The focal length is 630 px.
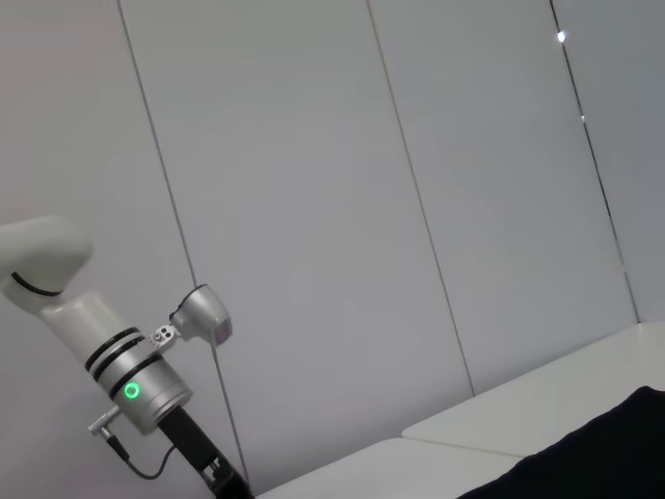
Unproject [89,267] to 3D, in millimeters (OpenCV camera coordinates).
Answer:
(-317, 21, 810)

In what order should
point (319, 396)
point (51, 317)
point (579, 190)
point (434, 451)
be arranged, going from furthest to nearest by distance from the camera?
point (579, 190) > point (319, 396) > point (434, 451) > point (51, 317)

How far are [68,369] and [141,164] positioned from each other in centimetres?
28.3

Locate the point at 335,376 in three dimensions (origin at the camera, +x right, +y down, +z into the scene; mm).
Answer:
(-5, 185, 930)

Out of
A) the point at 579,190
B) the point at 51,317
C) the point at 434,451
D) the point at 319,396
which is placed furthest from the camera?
the point at 579,190

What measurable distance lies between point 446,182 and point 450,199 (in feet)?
0.095

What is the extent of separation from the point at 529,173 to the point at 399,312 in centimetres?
36.8

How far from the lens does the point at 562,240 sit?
114.2 cm

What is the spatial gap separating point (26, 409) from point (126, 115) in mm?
396

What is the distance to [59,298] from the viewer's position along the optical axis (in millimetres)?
544

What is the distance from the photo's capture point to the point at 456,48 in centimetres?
110.4

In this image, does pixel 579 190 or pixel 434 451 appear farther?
pixel 579 190

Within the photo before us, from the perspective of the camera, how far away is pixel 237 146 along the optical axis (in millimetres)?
923

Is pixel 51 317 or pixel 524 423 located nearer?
pixel 51 317

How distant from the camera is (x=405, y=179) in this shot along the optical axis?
1032mm

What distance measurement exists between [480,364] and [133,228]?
58.6 centimetres

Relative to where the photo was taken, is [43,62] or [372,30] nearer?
[43,62]

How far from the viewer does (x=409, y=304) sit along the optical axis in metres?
1.004

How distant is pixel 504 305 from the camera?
1.077 meters

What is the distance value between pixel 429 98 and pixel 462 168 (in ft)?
0.434

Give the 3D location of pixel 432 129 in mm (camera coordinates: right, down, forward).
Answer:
(160, -206, 1065)

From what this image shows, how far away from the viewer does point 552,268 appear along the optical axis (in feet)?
3.692

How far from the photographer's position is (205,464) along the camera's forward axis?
0.525 meters
